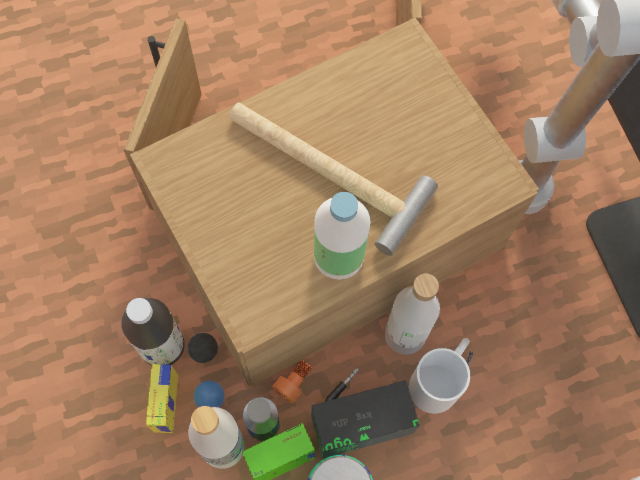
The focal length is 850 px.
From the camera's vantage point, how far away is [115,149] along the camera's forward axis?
1.33 metres

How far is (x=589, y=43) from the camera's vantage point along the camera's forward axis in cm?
103.0

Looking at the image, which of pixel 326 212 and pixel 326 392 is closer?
pixel 326 212

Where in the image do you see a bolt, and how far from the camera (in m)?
[292, 383], 1.167 m

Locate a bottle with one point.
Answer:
(413, 315)

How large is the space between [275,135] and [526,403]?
51.8 cm

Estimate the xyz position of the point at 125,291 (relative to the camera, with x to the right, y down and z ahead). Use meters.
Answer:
(-0.287, 0.076, 1.250)

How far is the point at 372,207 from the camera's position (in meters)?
1.08

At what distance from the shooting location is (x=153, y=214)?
4.249 feet

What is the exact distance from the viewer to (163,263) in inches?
49.88

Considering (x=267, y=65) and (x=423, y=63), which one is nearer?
(x=423, y=63)

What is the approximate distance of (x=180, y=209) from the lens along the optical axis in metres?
1.08

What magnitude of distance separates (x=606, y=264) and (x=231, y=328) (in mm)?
593

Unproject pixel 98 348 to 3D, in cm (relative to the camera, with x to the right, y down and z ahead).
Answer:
(-31.9, 15.6, 121.9)

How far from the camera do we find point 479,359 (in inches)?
48.10

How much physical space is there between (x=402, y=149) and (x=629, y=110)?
0.37 m

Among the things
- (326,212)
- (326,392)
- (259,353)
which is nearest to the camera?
(326,212)

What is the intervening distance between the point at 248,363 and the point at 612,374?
53.3cm

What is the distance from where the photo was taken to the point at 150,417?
43.91 inches
